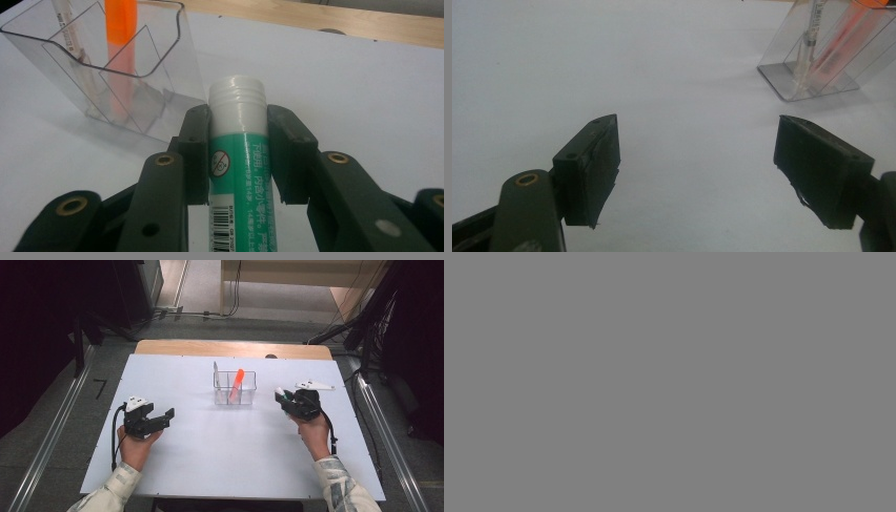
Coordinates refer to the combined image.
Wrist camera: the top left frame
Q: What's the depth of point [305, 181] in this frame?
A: About 3.0 inches.
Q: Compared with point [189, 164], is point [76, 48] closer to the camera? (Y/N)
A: N.
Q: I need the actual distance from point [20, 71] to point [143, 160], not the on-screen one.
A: About 9.8 inches.
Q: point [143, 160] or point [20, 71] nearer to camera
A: Point [143, 160].
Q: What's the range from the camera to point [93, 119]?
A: About 9.5 inches.
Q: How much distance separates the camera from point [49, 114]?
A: About 10.0 inches.
